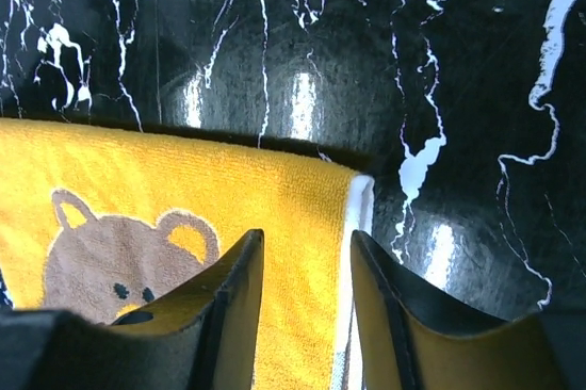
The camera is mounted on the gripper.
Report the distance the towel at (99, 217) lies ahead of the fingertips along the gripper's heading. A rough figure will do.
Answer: The towel at (99, 217) is 5 centimetres ahead.
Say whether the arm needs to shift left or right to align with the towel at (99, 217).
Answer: Left, as far as I can tell.
